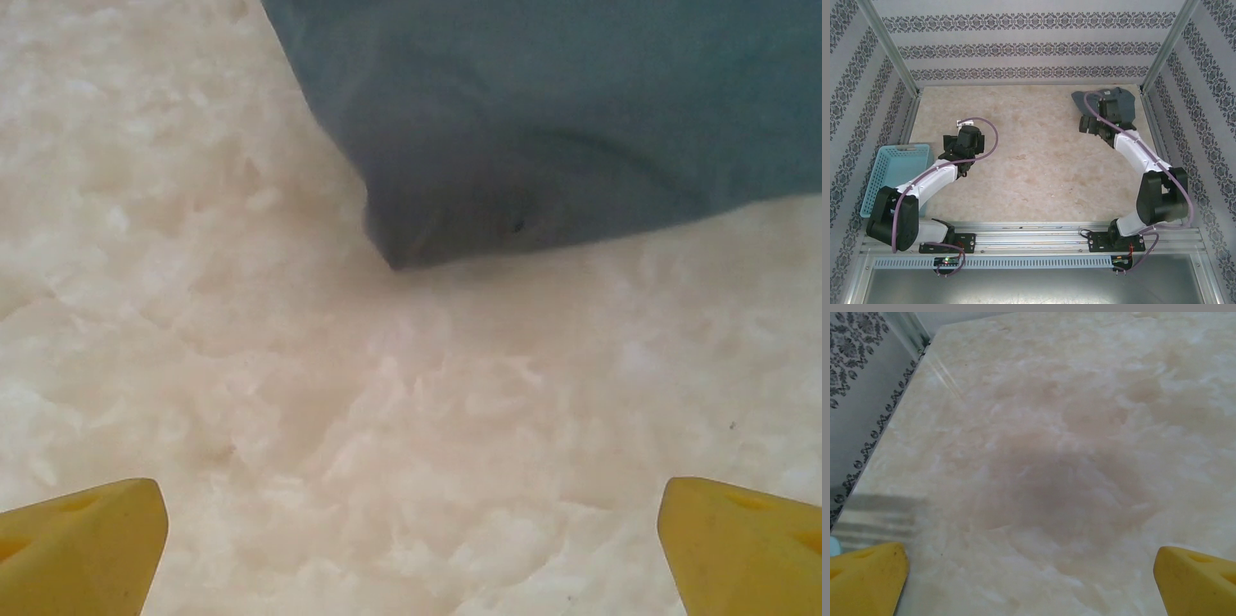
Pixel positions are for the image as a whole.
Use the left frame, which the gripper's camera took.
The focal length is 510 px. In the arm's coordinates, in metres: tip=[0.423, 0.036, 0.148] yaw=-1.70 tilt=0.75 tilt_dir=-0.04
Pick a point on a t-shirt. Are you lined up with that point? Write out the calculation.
T-shirt: pixel (552, 115)
Spot straight below the gripper: (440, 483)
Gap right in the picture: about 0.053 m
Gap up in the picture: about 0.149 m
Picture right, in the arm's axes = (cos(yaw), sin(yaw)) = (cos(-1.70), sin(-1.70)) = (-0.129, -0.992)
Picture up, in the arm's axes = (-sin(yaw), cos(yaw)) = (0.992, -0.129)
Move = gap right * picture right + gap up * picture up = 0.053 * (-0.129, -0.992) + 0.149 * (0.992, -0.129) = (0.141, -0.072) m
New position = tip + move = (0.423, 0.036) + (0.141, -0.072) = (0.564, -0.036) m
Length of the move = sqrt(0.141^2 + (-0.072)^2) = 0.158 m
Lined up (within 0.02 m)? 0.158 >= 0.02, so no
